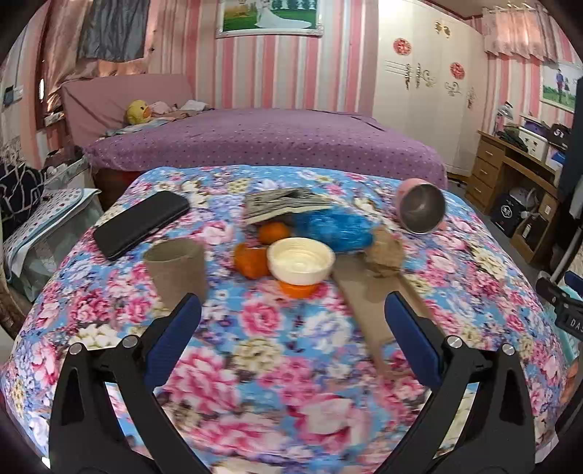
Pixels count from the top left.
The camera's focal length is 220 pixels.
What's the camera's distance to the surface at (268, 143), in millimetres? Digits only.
902
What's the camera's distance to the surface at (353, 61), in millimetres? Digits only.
2113
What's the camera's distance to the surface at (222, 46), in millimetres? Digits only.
2020
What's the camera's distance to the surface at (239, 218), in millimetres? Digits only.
300
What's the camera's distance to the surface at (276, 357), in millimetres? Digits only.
151
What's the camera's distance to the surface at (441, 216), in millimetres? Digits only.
281
